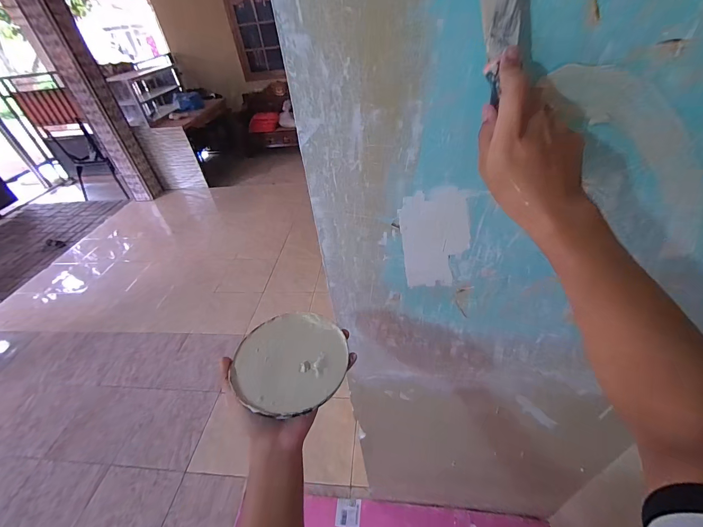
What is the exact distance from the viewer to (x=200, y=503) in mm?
1349

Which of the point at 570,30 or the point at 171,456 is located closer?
the point at 570,30

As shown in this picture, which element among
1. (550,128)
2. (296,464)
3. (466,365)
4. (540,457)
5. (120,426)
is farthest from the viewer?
(120,426)

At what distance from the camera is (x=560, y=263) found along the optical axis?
0.292 metres

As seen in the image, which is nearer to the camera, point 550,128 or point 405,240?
point 550,128

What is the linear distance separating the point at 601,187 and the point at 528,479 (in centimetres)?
117.6

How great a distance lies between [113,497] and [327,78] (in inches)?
74.40

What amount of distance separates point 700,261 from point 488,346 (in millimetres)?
320

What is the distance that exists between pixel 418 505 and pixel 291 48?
160.1cm

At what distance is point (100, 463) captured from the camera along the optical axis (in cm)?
151.4

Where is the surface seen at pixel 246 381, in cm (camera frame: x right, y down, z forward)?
(-12.8, 14.4, 38.4)

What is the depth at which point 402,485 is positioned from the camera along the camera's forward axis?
4.299 ft

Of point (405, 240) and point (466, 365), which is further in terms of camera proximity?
point (466, 365)

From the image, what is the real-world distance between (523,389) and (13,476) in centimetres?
222.2

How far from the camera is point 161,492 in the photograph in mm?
1387

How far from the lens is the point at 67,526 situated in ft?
4.316

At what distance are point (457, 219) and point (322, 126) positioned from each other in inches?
8.49

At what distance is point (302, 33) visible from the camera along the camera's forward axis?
313mm

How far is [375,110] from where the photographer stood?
353 mm

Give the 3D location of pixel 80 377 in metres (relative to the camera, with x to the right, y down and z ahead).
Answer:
(-1.604, 0.676, 1.862)

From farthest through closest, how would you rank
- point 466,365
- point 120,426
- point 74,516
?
point 120,426 → point 74,516 → point 466,365

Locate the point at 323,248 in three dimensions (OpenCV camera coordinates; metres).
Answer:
(-0.043, -0.023, 0.485)

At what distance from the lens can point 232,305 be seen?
91.25 inches
